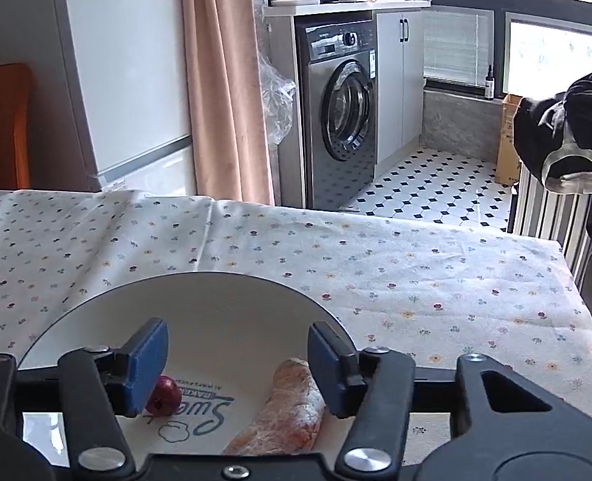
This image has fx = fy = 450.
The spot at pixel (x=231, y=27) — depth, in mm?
Looks like 1163 mm.
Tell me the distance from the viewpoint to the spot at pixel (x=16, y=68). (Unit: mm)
About 981 mm from the camera.
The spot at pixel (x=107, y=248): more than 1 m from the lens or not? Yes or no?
No
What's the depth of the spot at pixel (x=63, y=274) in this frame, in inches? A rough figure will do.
Roughly 15 in.
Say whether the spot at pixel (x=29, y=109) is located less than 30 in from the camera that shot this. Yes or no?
No
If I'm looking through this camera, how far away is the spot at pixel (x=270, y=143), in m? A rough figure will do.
It's roughly 1.54 m from the lens.
